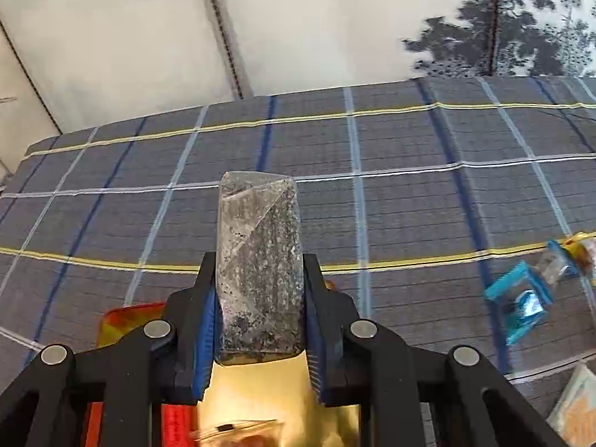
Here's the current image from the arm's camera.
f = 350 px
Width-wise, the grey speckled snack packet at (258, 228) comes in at 2.6 cm.
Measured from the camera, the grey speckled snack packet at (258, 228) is 10.7 cm away.
